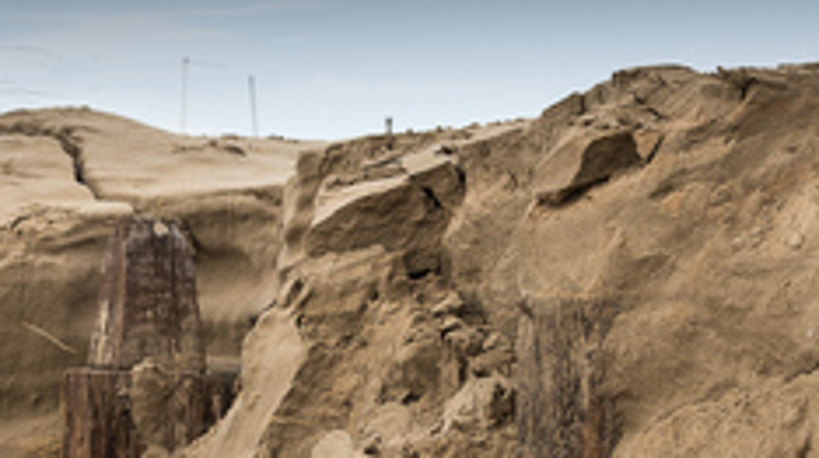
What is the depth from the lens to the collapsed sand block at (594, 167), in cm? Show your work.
Edges: (534, 190), (647, 132)
Physical size parallel to the image plane ≈ 36.0 cm
Size in pixels = √((647 − 534)² + (190 − 132)²) = 127 px
Focal length ≈ 1670 px
Distance from the camera = focal length × physical size / size in pixels = 1670 × 36.0 / 127 = 473.4 cm
